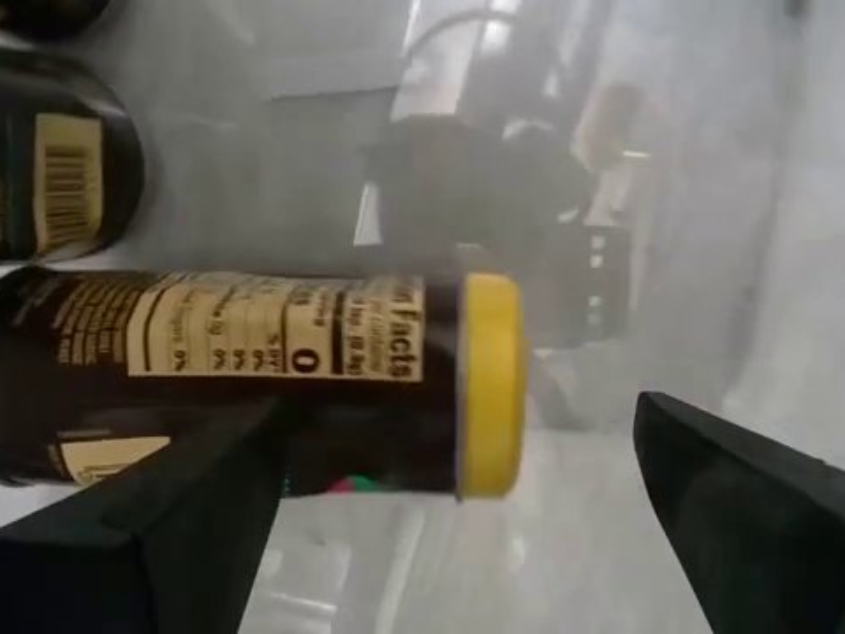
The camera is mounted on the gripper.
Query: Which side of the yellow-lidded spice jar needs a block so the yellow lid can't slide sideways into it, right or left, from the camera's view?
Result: Right
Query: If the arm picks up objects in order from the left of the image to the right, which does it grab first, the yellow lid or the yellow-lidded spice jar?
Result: The yellow-lidded spice jar
